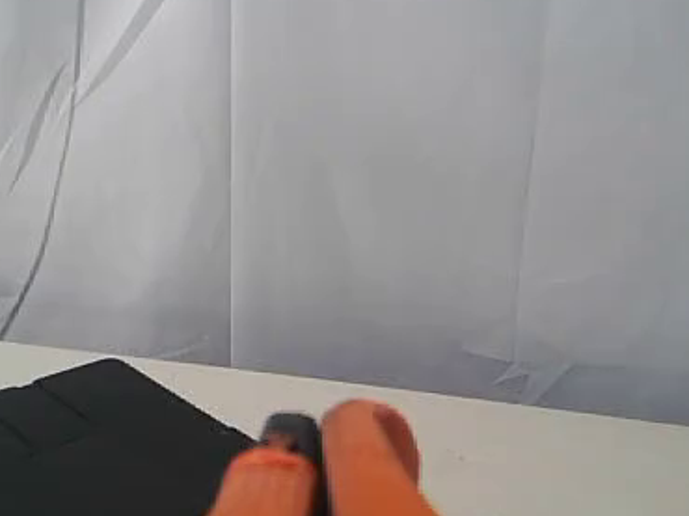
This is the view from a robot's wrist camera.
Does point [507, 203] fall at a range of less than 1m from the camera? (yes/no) yes
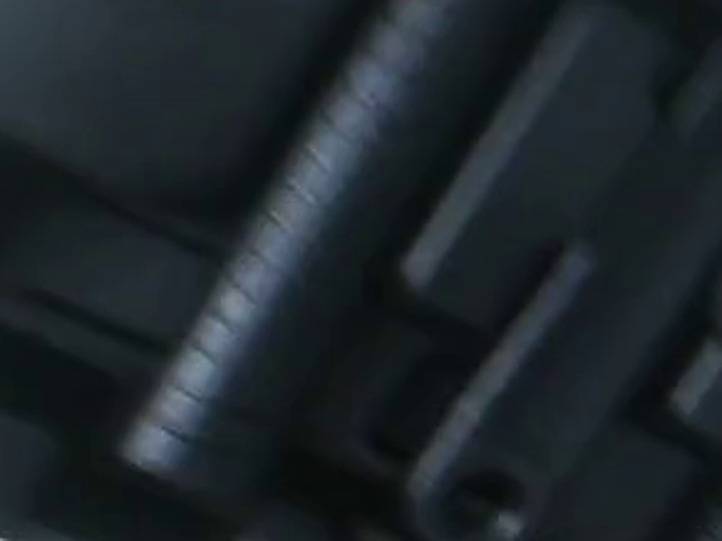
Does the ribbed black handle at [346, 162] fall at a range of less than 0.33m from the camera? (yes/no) yes
